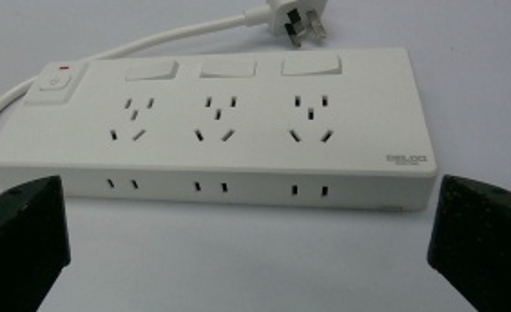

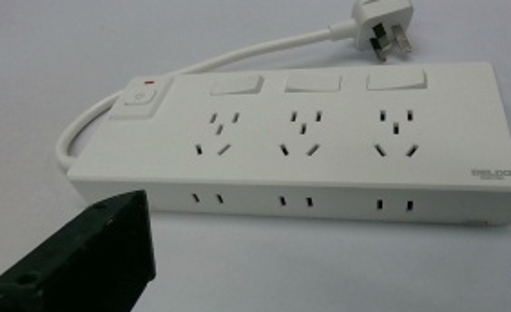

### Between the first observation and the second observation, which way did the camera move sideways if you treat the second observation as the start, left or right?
Right.

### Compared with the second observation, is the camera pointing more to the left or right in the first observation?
Right.

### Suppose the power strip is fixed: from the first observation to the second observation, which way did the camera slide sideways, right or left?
Left.

